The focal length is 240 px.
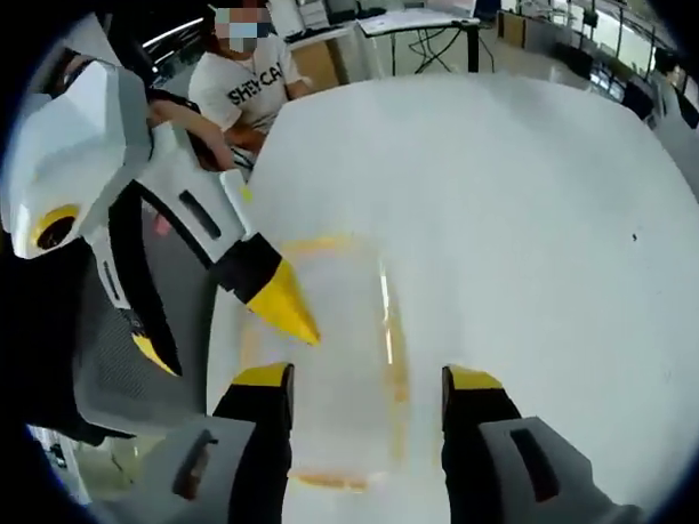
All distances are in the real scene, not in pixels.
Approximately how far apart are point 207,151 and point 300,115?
17.00 inches

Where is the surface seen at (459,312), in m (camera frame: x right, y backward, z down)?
(0.099, -0.200, 0.046)

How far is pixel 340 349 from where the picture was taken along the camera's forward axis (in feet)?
0.70

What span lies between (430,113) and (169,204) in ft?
1.34

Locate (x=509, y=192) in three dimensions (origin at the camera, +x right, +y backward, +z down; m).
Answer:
(0.193, -0.238, -0.085)

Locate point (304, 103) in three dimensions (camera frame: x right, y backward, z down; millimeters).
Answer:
(-111, -476, -374)

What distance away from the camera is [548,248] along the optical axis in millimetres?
196

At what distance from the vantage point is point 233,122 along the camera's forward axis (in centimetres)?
56.2

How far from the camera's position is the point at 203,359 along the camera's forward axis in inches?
10.31

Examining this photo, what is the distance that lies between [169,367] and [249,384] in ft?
0.36

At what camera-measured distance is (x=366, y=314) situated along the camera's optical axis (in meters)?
0.22

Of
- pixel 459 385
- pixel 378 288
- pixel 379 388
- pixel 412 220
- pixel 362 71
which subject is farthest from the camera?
pixel 362 71

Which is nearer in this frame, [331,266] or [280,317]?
[280,317]

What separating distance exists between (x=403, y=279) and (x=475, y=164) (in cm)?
18.8

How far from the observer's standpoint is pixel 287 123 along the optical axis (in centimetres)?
44.1

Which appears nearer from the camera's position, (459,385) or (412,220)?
(459,385)

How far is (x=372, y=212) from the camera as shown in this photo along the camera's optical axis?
273mm

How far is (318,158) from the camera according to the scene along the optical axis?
349 millimetres

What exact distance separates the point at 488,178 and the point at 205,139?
0.973 ft

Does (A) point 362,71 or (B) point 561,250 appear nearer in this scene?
(B) point 561,250

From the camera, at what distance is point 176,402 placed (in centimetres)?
20.2

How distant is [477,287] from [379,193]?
6.20 inches

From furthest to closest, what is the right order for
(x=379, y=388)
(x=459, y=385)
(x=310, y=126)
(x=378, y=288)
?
1. (x=310, y=126)
2. (x=378, y=288)
3. (x=379, y=388)
4. (x=459, y=385)
